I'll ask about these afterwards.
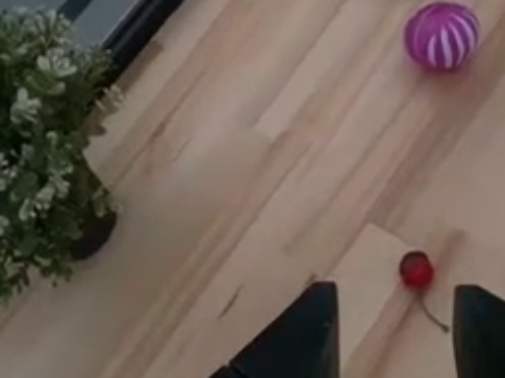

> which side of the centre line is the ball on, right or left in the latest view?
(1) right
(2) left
1
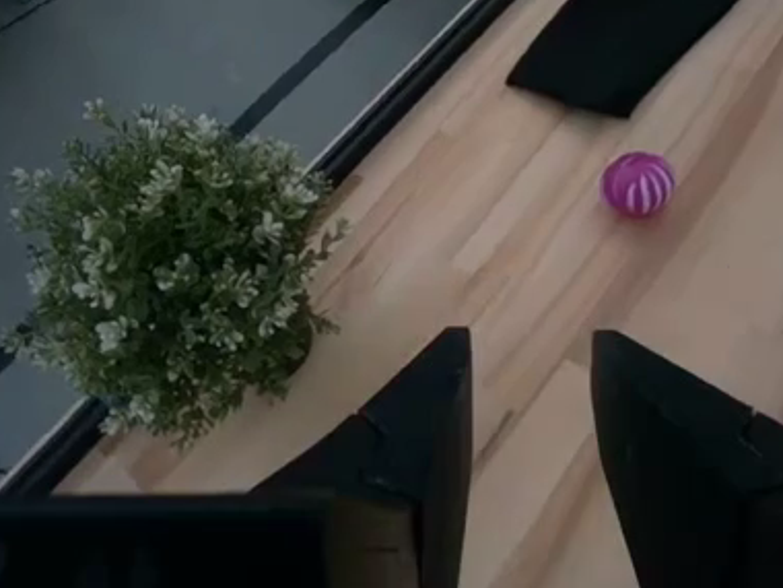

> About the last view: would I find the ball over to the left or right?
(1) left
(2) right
2
